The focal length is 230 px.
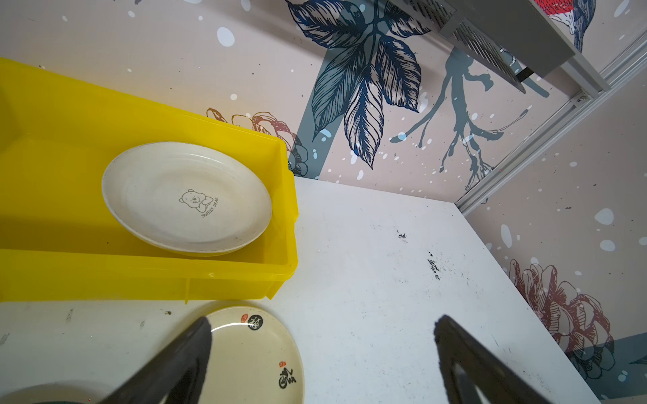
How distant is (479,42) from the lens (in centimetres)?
32.6

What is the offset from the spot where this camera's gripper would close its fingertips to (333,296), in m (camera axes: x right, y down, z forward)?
(0.018, 0.097, 0.269)

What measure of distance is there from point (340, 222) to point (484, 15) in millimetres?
357

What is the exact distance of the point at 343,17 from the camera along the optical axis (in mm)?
351

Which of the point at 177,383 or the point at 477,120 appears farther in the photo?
the point at 477,120

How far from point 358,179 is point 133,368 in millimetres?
515

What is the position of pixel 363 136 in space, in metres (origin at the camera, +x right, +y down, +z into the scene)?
(0.095, -0.129, 0.520)

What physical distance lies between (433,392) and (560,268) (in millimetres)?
517

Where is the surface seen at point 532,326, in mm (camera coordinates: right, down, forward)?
(489, 281, 528)

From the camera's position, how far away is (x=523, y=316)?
53.7cm

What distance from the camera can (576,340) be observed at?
1.782ft

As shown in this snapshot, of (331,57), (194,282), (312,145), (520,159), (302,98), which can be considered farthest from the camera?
(520,159)

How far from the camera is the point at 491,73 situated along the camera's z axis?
0.485m

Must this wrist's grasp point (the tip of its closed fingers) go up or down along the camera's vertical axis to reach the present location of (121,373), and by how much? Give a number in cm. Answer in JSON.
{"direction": "down", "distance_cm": 10.6}

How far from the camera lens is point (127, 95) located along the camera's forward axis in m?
0.314

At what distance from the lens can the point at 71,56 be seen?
0.984ft

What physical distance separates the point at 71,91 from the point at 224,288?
0.313 meters

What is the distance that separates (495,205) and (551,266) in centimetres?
20.2

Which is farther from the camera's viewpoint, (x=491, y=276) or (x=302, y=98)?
(x=491, y=276)

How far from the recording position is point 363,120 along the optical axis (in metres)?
0.490

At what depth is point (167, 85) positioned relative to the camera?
1.151 feet

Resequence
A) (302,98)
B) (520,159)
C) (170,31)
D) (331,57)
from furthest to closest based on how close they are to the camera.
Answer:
(520,159), (302,98), (331,57), (170,31)

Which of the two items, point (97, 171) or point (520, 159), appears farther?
point (520, 159)

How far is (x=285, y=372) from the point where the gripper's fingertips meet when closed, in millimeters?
225

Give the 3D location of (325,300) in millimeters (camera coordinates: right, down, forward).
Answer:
(5, 150, 353)

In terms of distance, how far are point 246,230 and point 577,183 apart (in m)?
0.787

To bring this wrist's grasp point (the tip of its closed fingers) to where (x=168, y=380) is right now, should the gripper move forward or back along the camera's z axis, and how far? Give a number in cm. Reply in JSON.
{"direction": "back", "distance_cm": 2.5}
